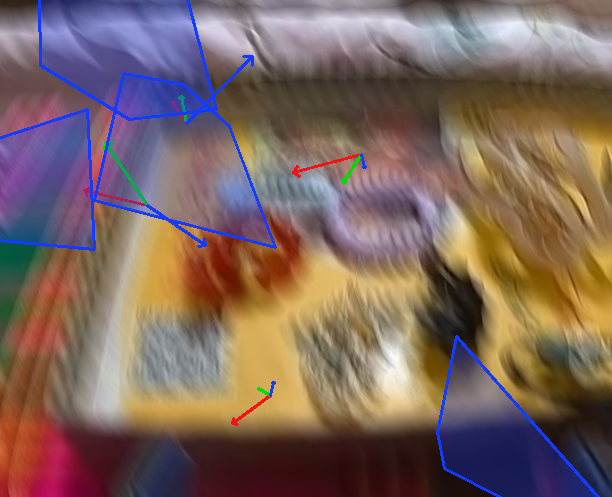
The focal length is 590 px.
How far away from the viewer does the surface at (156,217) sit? The depth is 291 mm.
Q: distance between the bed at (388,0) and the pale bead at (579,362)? The distance is about 572 mm.
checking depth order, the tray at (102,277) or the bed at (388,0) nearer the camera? That would be the tray.
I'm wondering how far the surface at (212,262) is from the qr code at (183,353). Close to 38 mm.
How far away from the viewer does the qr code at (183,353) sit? I'd estimate 227 mm.
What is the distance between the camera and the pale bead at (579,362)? Around 204 mm.
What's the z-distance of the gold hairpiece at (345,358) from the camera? Its depth is about 221 mm.
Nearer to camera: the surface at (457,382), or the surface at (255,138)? The surface at (457,382), I think.
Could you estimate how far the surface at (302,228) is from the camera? Looks like 275 mm.
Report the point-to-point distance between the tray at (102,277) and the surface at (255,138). Straight line: 142 mm.
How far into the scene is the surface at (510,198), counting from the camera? Its depth is about 268 mm.
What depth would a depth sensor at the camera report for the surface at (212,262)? It's roughly 237 mm from the lens.
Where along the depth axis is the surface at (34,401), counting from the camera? 213 mm, roughly.
